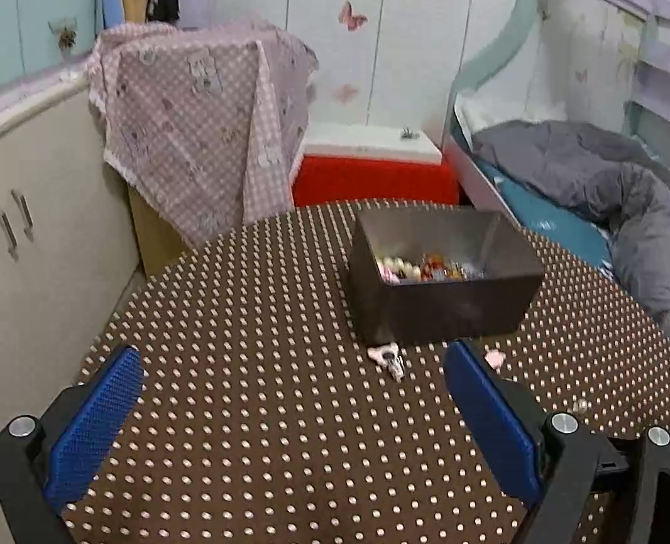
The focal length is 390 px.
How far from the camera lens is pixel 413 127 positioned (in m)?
1.70

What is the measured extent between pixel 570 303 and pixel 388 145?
1252 millimetres

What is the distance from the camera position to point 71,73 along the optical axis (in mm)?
752

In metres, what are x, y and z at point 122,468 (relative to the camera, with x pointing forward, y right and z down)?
(0.185, -0.121, 0.121)

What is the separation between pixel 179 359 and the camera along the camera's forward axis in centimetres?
25.9

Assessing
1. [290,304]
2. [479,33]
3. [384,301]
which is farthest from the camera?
[479,33]

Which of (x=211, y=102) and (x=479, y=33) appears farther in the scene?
(x=479, y=33)

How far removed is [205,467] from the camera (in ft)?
0.65

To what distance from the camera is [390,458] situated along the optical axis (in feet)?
0.72

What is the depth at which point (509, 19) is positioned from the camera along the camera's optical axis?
1352 millimetres

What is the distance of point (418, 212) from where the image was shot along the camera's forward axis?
1.066 feet

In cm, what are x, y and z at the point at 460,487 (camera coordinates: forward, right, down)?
(20.4, 7.9, 13.3)

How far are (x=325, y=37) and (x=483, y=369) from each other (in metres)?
1.66

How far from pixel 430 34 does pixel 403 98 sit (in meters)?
0.33

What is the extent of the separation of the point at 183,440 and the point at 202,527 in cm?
5.9

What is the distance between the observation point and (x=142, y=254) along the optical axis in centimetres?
120.4

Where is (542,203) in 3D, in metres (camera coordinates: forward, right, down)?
(1.140, 0.689, -0.210)

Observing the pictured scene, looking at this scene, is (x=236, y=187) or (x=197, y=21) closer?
(x=236, y=187)

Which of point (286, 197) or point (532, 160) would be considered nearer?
point (286, 197)

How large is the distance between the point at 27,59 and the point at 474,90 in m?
1.69

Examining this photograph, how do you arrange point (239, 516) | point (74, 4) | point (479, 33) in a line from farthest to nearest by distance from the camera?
point (479, 33) > point (74, 4) > point (239, 516)

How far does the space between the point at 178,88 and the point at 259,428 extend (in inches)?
36.22

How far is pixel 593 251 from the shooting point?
37.84 inches
